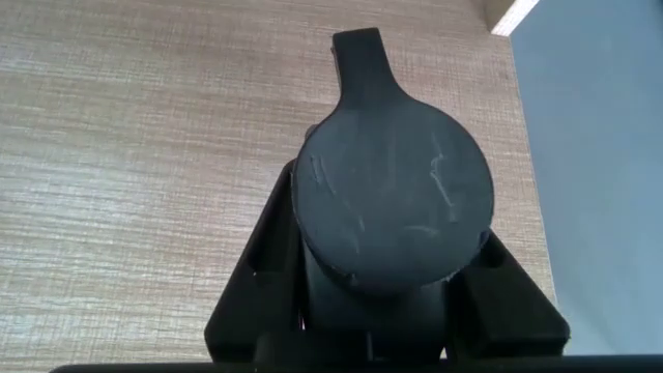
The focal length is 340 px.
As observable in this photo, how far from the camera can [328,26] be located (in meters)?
0.239

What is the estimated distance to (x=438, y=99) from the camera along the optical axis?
227mm

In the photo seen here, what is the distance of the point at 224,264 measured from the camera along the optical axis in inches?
6.82
